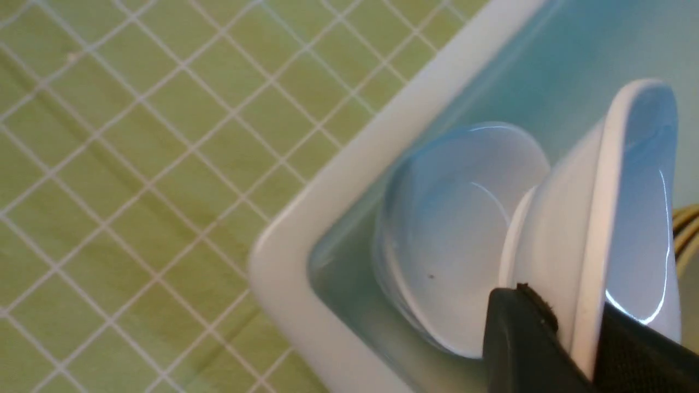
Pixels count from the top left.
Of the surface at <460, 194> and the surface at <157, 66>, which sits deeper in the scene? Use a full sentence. Checking the surface at <460, 194> against the surface at <157, 66>, the farther from the camera turns out to be the surface at <157, 66>.
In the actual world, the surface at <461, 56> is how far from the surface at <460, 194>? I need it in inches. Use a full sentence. Measured point to point, the surface at <461, 56> and the surface at <460, 194> are 3.8 inches apart.
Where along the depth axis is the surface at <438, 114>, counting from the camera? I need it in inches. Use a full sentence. Seen from the camera, the surface at <438, 114> lies at a depth of 9.0 inches.
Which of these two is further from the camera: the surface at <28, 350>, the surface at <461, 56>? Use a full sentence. From the camera's viewpoint, the farther of the surface at <28, 350> and the surface at <461, 56> is the surface at <28, 350>.
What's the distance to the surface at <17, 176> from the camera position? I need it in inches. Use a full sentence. The surface at <17, 176> lies at roughly 12.7 inches from the camera.
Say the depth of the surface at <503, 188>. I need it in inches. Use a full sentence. The distance between the lens and the surface at <503, 188> is 12.3 inches.
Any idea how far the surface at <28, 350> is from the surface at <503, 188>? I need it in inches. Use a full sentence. Going straight from the surface at <28, 350> to the surface at <503, 188> covers 12.3 inches.
